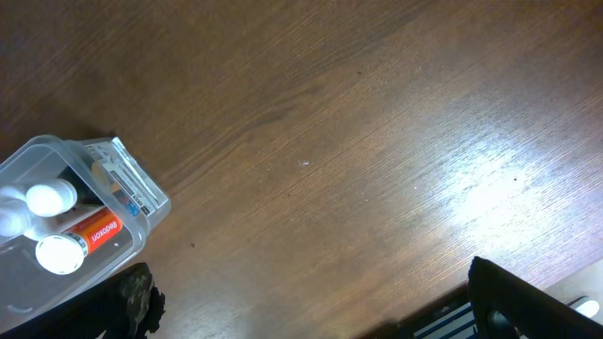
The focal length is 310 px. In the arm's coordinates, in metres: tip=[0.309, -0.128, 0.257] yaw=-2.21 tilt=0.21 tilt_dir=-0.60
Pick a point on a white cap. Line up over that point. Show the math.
White cap: pixel (51, 197)
Where the gripper would land: (302, 148)
Offset right in the picture ~ -0.209 m
Offset up in the picture ~ -0.024 m
Picture right, in the arm's axes = (cos(yaw), sin(yaw)) = (cos(-2.21), sin(-2.21)) = (-0.597, -0.803)
Picture up, in the arm's axes = (-sin(yaw), cos(yaw)) = (0.803, -0.597)
Move = offset right * picture right + offset up * picture up = -0.209 * (-0.597, -0.803) + (-0.024) * (0.803, -0.597) = (0.106, 0.182) m
Goal = tip + move = (0.309, -0.128) + (0.106, 0.182) = (0.415, 0.054) m
Distance to move = sqrt(0.106**2 + 0.182**2) = 0.211 m
Lined up already (within 0.02 m)? 0.211 >= 0.02, so no
